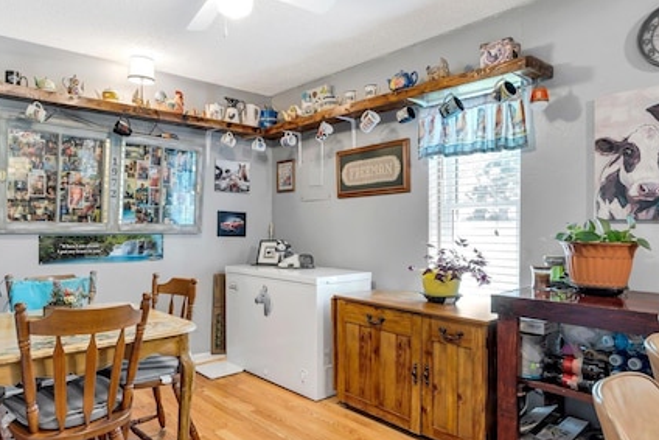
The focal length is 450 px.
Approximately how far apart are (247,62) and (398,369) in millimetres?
2571

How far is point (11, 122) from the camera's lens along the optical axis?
295cm

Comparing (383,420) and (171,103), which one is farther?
(171,103)

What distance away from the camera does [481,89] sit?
3004 millimetres

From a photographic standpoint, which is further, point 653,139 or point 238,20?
point 238,20

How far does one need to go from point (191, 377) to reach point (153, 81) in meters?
2.36

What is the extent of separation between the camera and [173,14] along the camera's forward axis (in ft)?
9.12

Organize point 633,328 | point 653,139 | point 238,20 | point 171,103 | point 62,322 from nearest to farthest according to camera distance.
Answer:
point 62,322 → point 633,328 → point 653,139 → point 238,20 → point 171,103

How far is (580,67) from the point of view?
8.84 ft

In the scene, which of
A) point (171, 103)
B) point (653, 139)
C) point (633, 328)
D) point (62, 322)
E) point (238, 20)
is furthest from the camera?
point (171, 103)

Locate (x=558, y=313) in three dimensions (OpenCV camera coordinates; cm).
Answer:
(99, 41, 213)

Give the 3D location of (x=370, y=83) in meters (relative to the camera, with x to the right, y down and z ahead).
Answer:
(0.30, -1.08, 3.70)

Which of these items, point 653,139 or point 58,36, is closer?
point 653,139

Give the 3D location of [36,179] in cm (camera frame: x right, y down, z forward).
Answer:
(-212, -29, 307)

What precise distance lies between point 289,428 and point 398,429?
66 centimetres

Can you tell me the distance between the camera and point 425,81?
322 cm

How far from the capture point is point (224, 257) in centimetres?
421

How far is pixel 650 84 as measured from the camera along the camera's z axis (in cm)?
248

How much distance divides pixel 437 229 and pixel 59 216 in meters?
2.76

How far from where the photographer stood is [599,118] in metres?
2.60

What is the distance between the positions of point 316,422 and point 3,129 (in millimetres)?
2885

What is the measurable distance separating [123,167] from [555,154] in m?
3.04

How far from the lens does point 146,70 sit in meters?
3.27
